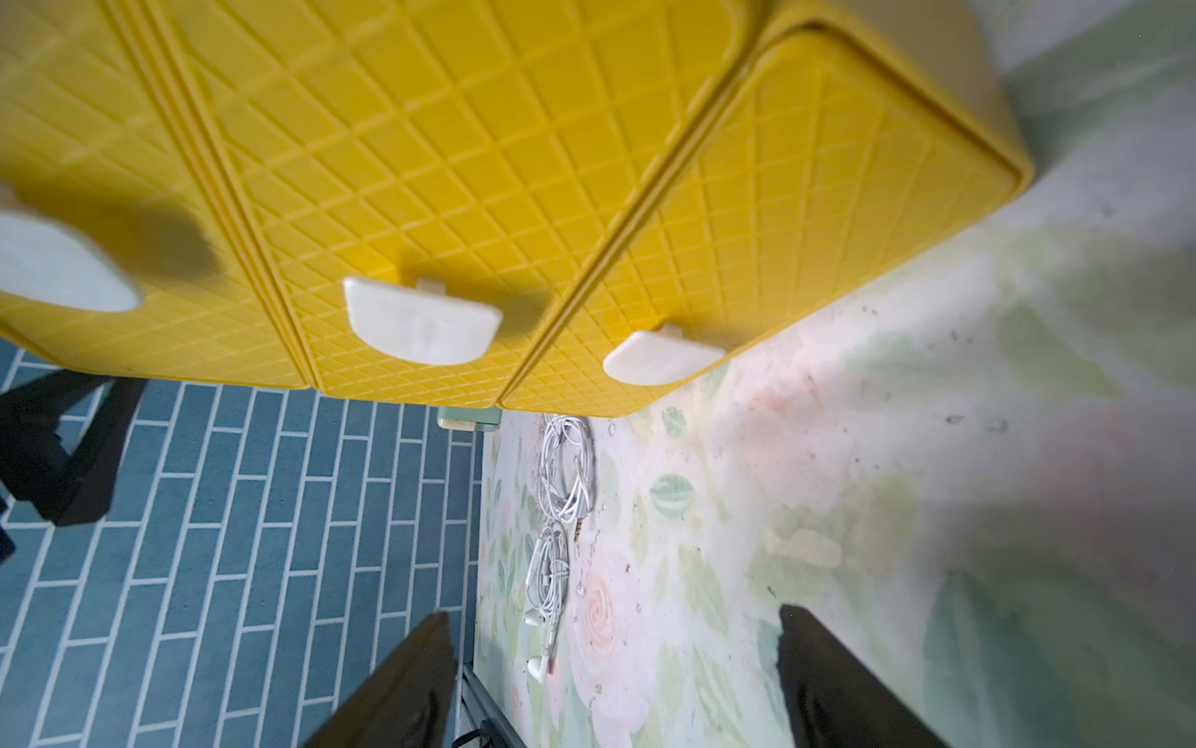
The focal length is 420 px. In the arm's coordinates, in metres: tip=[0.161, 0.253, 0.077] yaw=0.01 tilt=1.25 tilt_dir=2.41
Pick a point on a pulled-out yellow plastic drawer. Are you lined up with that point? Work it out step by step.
Pulled-out yellow plastic drawer: at (832, 175)
Where the gripper would land, going straight down: (828, 600)
Gap right in the image: about 0.049 m
Gap up in the image: about 0.084 m
Image right, in the arm's axes = (cos(yaw), sin(yaw)) = (cos(0.01), sin(0.01)) = (1.000, 0.010)
Image up, in the arm's axes = (-sin(yaw), cos(yaw)) = (-0.010, 1.000)
Move = gap right * image right + gap up * image up = 0.049 * (1.000, 0.010) + 0.084 * (-0.010, 1.000) = (0.048, 0.084) m
Goal = tip + move = (0.161, 0.253) + (0.048, 0.084) = (0.209, 0.337) m
Distance to move = sqrt(0.048^2 + 0.084^2) = 0.097 m
Lined up (within 0.02 m)? 0.097 >= 0.02, so no
